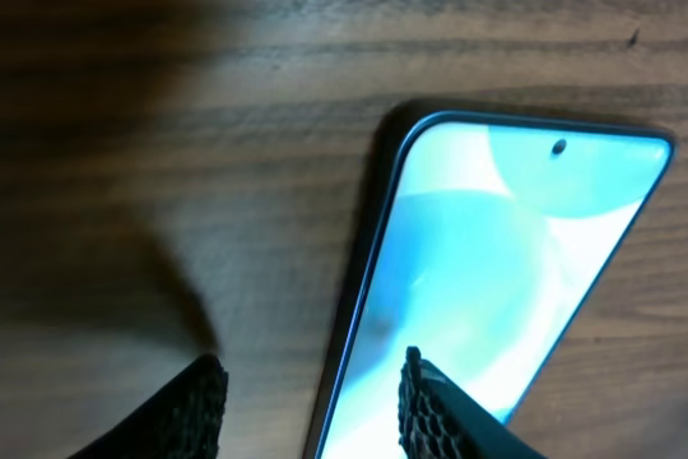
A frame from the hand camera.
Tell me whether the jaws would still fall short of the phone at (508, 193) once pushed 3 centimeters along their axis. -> Nope.
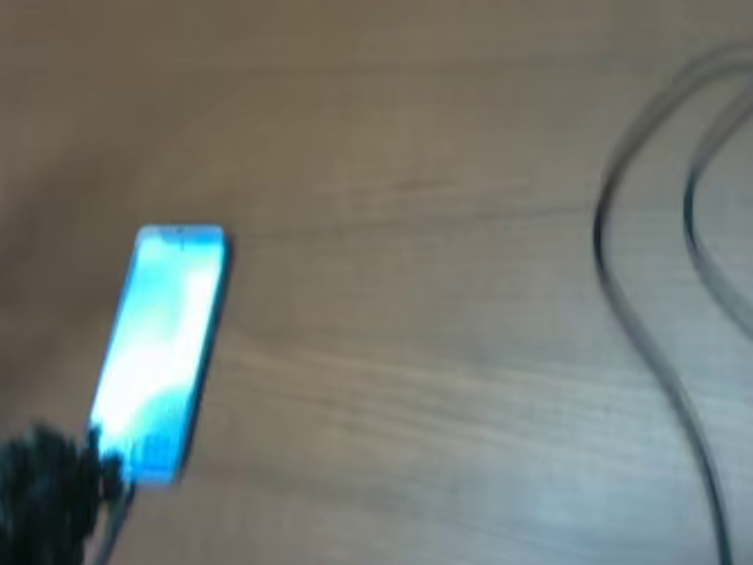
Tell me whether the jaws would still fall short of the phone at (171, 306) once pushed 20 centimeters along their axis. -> Yep.
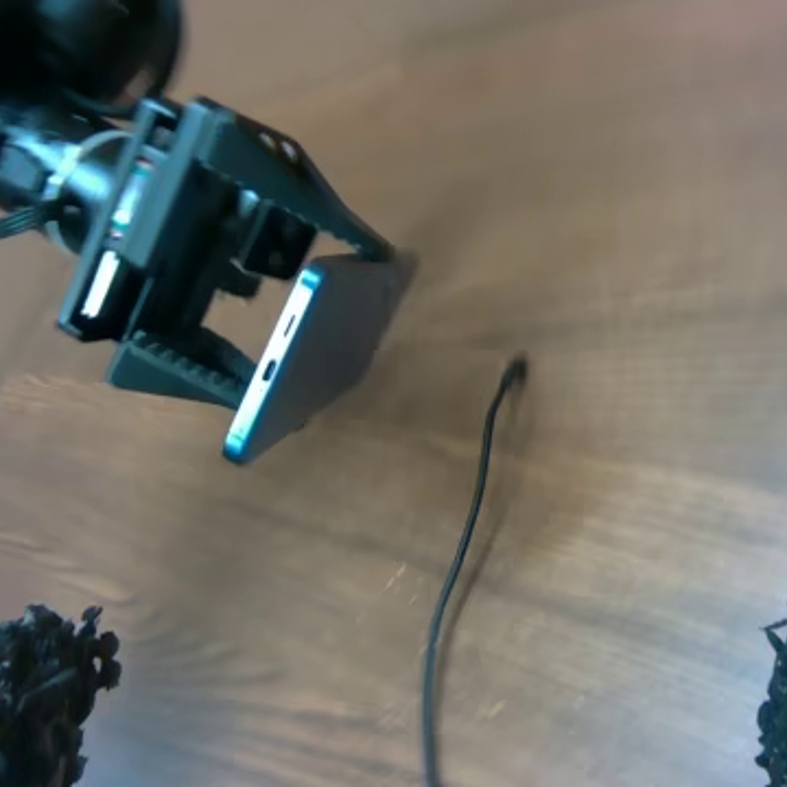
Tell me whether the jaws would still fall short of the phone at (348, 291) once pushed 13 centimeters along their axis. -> Yep.
